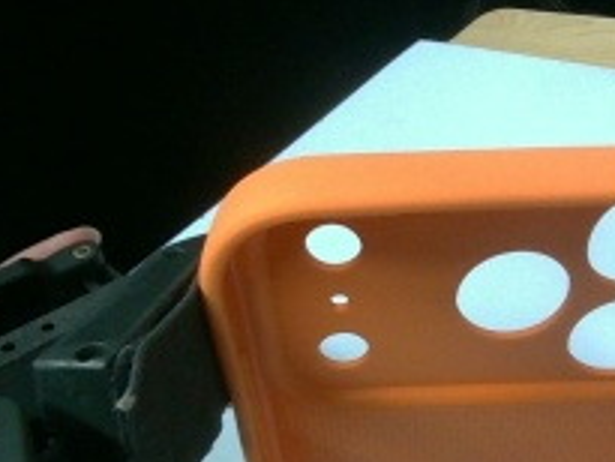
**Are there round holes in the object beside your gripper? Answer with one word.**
Yes

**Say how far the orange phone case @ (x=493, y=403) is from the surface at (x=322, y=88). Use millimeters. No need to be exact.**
About 1239 millimetres

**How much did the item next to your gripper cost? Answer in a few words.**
Can't tell from the photo.

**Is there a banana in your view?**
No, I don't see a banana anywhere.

